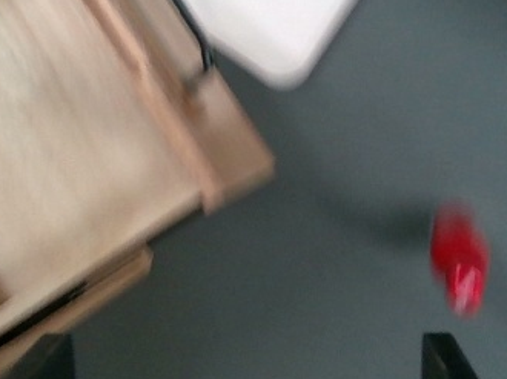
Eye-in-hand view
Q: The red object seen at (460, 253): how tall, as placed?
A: 14.5 centimetres
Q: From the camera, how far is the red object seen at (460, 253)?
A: 53.2 centimetres
